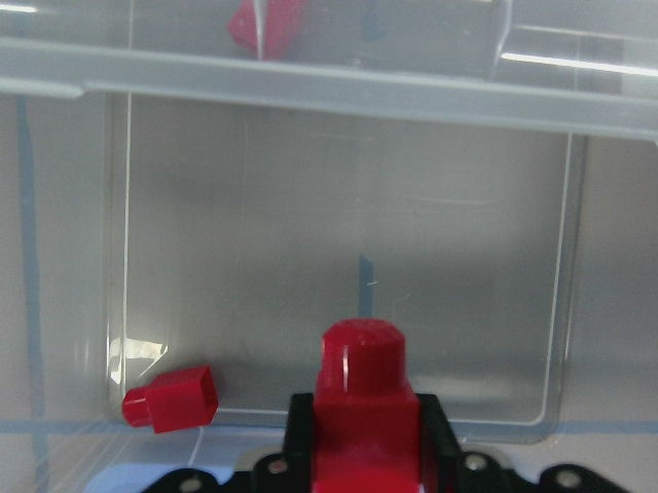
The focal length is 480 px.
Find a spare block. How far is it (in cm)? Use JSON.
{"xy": [170, 400], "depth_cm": 30.5}
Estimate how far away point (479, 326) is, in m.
0.341
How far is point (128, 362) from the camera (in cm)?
33.5
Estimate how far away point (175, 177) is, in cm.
32.5
